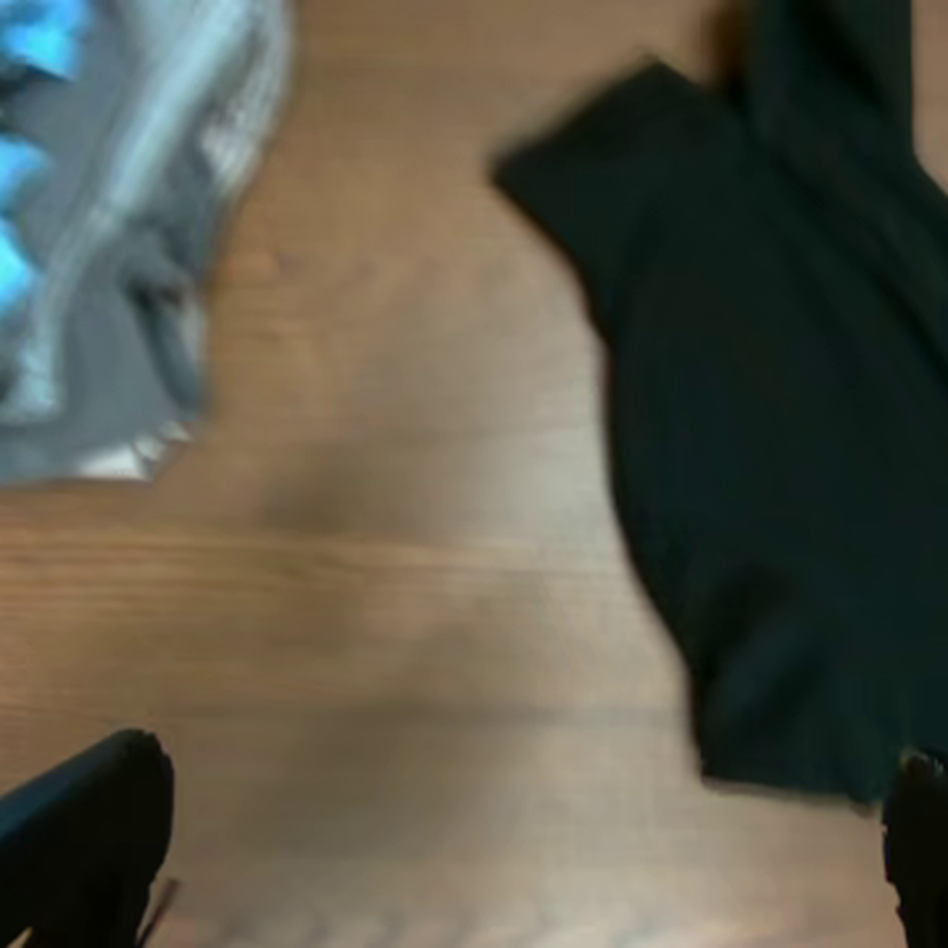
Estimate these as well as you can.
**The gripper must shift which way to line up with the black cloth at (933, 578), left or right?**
right

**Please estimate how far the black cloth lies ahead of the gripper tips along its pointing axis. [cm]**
25

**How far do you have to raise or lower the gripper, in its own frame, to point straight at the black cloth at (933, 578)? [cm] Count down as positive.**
14

